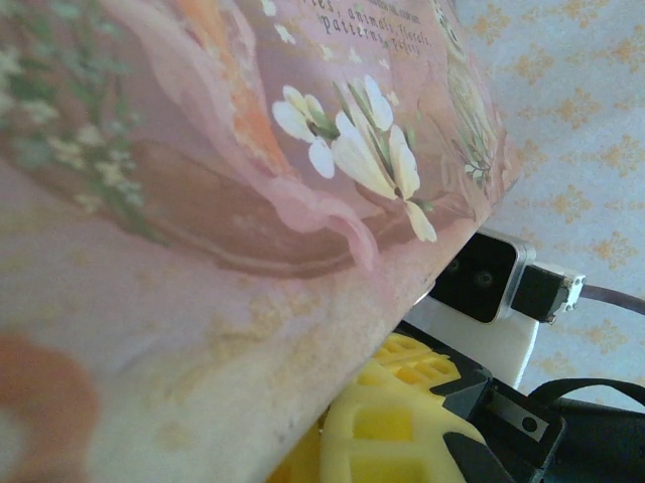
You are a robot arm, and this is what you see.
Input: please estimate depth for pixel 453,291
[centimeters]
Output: 20.2 cm, roughly.
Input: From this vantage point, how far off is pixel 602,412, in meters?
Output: About 0.218 m.
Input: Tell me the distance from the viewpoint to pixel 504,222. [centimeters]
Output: 67.4 cm from the camera.
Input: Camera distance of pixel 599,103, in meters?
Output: Maybe 0.569 m.
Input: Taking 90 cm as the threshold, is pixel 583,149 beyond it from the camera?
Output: no
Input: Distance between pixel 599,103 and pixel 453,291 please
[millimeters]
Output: Around 549 mm, point to point.
